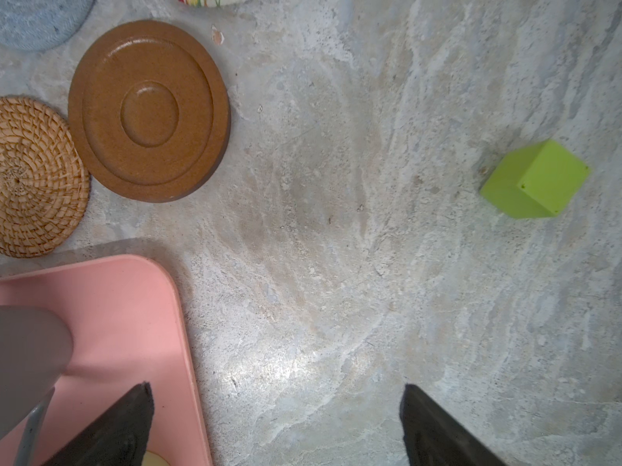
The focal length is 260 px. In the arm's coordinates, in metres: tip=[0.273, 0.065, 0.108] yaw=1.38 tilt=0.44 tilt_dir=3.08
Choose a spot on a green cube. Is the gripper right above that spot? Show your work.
Green cube: at (538, 177)
Where the gripper would land: (281, 316)
Offset right in the picture ~ 0.145 m
Offset up in the picture ~ 0.086 m
Picture right, in the arm's axes = (cos(yaw), sin(yaw)) = (cos(1.38), sin(1.38)) = (0.190, 0.982)
Picture up, in the arm's axes = (-sin(yaw), cos(yaw)) = (-0.982, 0.190)
Move = offset right * picture right + offset up * picture up = 0.145 * (0.190, 0.982) + 0.086 * (-0.982, 0.190) = (-0.057, 0.159) m
Goal = tip + move = (0.273, 0.065) + (-0.057, 0.159) = (0.216, 0.224) m
Length of the move = sqrt((-0.057)**2 + 0.159**2) = 0.169 m
Lined up (within 0.02 m)? 0.169 >= 0.02, so no
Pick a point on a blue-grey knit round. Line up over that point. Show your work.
Blue-grey knit round: at (30, 25)
Where the gripper would land: (281, 316)
Offset right in the picture ~ -0.173 m
Offset up in the picture ~ 0.189 m
Picture right, in the arm's axes = (cos(yaw), sin(yaw)) = (cos(1.38), sin(1.38)) = (0.190, 0.982)
Picture up, in the arm's axes = (-sin(yaw), cos(yaw)) = (-0.982, 0.190)
Move = offset right * picture right + offset up * picture up = -0.173 * (0.190, 0.982) + 0.189 * (-0.982, 0.190) = (-0.218, -0.134) m
Goal = tip + move = (0.273, 0.065) + (-0.218, -0.134) = (0.055, -0.069) m
Length of the move = sqrt((-0.218)**2 + (-0.134)**2) = 0.256 m
Lined up to begin with (within 0.02 m)? 0.256 >= 0.02, so no
